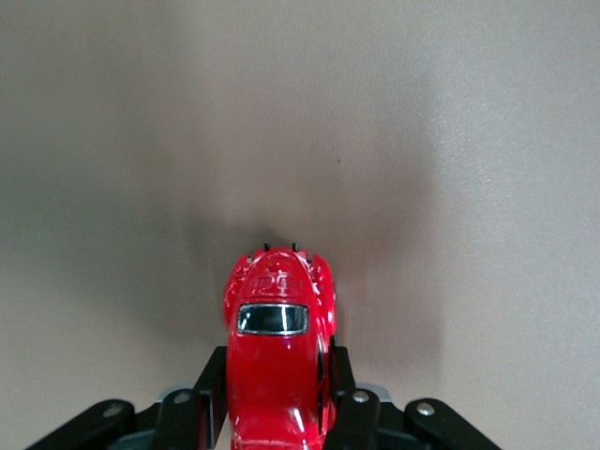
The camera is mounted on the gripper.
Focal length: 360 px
**What's the range from the camera to the spot at (485, 418)? A rough figure will do.**
0.16 m

**How far is the spot at (295, 256) from where the picture was taken? A rough figure will do.**
0.13 m

**depth from camera for the spot at (404, 385)
A rough figure will do.**
0.16 m

**What's the range from the camera to the spot at (407, 210)? A rough figure will do.**
0.15 m

**What distance separates the spot at (343, 26) from the camera? A rough figure will do.**
0.14 m

**Work out how far the spot at (343, 26) is from the spot at (485, 418). A rough figure will do.**
0.18 m

**Camera-to-spot at (542, 335) range? A rough figure will do.**
0.15 m

**I'd like to know the distance between the spot at (542, 335) and the spot at (295, 256). A rough figure will do.**
0.11 m

